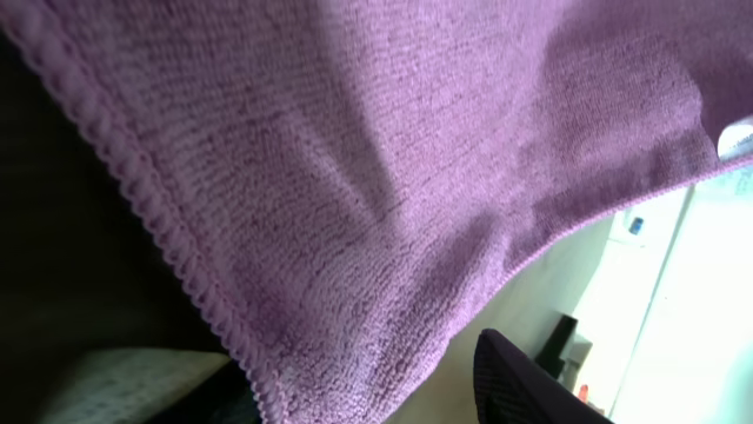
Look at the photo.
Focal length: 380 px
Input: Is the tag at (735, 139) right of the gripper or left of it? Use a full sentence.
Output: In the photo, the tag at (735, 139) is found to the right of the gripper.
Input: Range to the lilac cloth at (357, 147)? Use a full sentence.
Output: Along the camera's viewing axis, the lilac cloth at (357, 147) is 9.3 centimeters out.
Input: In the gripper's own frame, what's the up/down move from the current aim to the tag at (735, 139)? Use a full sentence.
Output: In the gripper's frame, the tag at (735, 139) sits relative to its pointing line, up or down, at 2.8 centimeters up.
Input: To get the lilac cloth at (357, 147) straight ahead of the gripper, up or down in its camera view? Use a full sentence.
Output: Aiming the end effector at the lilac cloth at (357, 147) requires, in the camera image, a move up.
